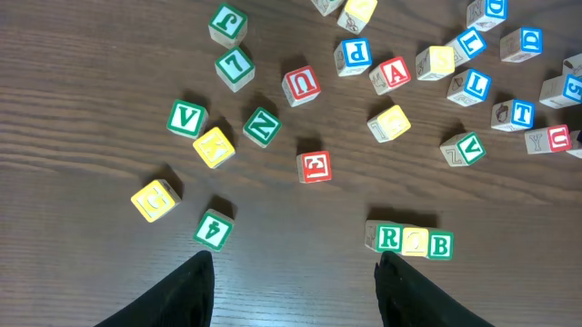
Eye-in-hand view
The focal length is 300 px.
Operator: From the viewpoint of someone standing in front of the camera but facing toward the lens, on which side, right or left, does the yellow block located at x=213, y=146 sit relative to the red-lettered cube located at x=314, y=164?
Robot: right
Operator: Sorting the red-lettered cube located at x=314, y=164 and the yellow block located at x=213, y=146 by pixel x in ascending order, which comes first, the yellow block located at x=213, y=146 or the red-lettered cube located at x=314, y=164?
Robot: the yellow block
